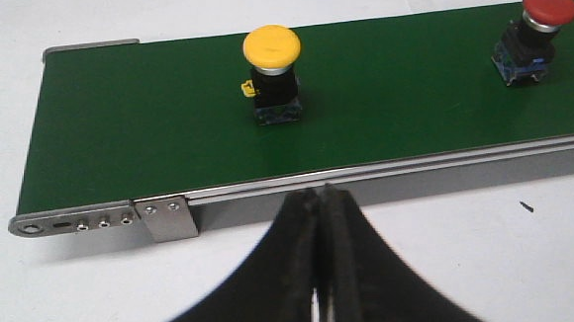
Seen by the camera, which item is not farther left, the yellow button at pixel 271,46 or the green conveyor belt at pixel 140,120? -> the yellow button
If I crop a thin strip at a time from the right side, which of the yellow button at pixel 271,46 or the red button at pixel 548,5 stays in the picture longer? -> the yellow button
Reading the photo row by row from the top, which of the green conveyor belt at pixel 140,120 or the yellow button at pixel 271,46 would you reach first? -> the yellow button
If the red button at pixel 548,5 were mistakenly moved to exactly where the green conveyor belt at pixel 140,120 is, would it shift to the right or left? -> left
